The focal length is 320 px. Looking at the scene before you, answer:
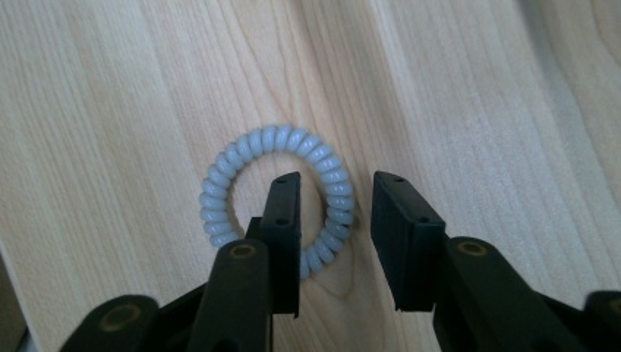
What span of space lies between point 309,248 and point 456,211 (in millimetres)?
53

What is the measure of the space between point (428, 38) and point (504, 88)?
31mm

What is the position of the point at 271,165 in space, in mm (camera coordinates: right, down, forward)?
(-14, -4, 113)

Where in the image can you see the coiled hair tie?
[337,189]

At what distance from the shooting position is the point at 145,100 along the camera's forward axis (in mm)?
113

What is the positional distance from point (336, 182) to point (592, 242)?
0.091 metres

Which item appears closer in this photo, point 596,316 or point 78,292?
point 596,316

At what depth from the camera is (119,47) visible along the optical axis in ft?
0.369

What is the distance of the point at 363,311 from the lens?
11.4 centimetres

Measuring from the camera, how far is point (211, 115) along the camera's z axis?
4.43 inches

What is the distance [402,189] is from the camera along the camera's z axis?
8.2 cm

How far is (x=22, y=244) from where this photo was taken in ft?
0.385

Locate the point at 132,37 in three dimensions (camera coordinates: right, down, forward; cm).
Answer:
(-6.3, -4.9, 11.2)

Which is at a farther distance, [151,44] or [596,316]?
[151,44]

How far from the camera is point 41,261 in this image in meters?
0.118

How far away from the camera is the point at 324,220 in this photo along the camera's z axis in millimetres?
113

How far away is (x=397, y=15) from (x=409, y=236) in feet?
0.259
